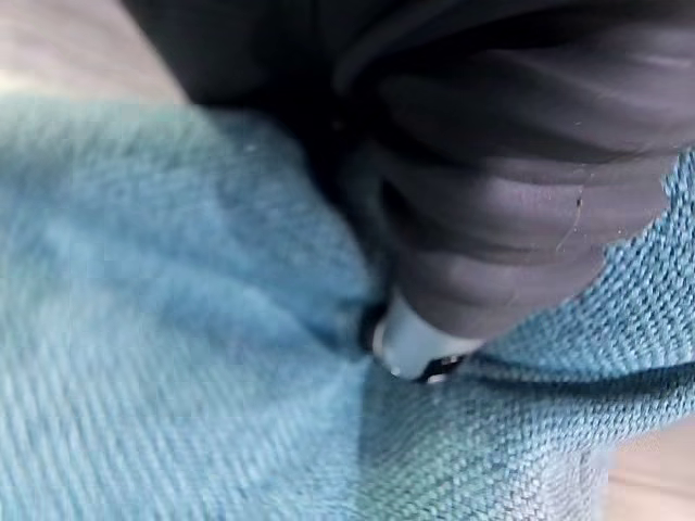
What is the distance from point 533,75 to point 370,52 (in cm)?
3.5

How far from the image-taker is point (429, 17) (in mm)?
71

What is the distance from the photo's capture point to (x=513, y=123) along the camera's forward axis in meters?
0.07

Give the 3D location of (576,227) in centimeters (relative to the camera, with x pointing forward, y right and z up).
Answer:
(7.2, 4.7, 1.1)

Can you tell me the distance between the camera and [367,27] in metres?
0.08

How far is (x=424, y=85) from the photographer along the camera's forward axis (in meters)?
0.08

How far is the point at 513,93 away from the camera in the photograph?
6.7 cm

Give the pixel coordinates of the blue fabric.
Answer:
(164,325)

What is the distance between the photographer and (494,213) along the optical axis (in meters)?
0.07

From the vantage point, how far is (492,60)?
0.221 feet

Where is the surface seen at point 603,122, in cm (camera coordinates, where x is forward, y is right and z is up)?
(7.9, 5.8, 3.7)

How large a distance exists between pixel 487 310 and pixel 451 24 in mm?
58

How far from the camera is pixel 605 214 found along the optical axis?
72 mm
